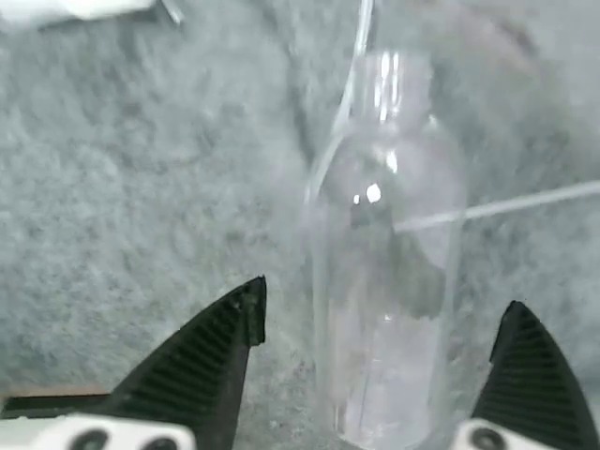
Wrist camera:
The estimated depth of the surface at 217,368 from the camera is 9.4 centimetres.
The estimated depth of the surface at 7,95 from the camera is 13.2 centimetres.
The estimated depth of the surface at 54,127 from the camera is 13.4 centimetres.
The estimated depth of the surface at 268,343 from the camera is 16.8 centimetres.
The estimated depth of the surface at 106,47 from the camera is 12.9 centimetres.
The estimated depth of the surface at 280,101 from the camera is 13.5 centimetres.
